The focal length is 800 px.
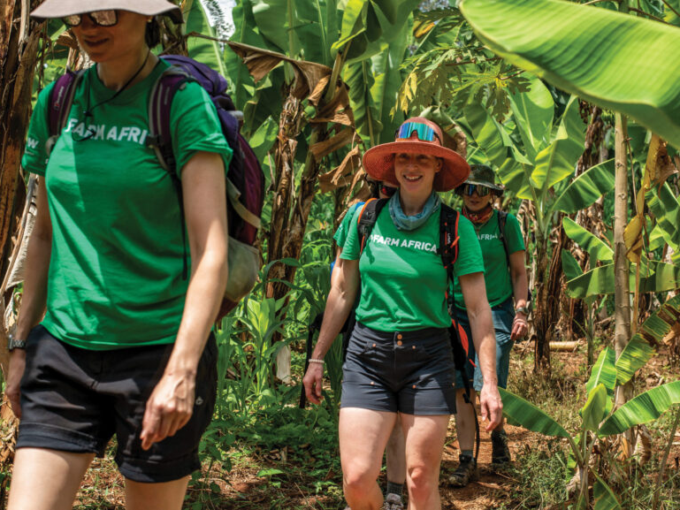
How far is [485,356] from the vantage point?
3.32 meters

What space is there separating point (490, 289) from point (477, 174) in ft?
2.48

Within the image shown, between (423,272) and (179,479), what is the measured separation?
1546mm

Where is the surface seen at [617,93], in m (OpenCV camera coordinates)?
(0.54, -0.32, 1.55)

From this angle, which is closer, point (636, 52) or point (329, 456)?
point (636, 52)

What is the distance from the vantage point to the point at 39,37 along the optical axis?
3386 mm

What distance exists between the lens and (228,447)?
4.63 metres

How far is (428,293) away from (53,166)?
1.72 meters

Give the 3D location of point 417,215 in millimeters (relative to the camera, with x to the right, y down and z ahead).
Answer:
(338, -173, 3471)

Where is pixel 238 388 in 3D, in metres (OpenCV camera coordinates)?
(-0.70, 0.93, 5.61)

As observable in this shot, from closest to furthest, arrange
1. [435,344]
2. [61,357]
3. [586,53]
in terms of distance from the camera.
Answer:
1. [586,53]
2. [61,357]
3. [435,344]

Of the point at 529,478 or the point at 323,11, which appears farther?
the point at 323,11

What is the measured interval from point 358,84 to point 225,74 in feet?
4.35

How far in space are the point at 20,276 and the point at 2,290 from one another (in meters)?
0.11

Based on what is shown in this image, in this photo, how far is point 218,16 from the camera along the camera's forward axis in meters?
7.71

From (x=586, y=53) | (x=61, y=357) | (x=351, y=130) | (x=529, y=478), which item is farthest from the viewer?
(x=351, y=130)

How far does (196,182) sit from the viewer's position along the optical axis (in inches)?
78.0

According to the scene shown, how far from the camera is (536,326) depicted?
25.3 feet

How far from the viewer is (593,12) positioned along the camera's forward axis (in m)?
1.68

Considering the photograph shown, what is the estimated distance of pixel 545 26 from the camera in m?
1.61

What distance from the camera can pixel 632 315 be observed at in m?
3.91

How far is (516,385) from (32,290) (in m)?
5.81
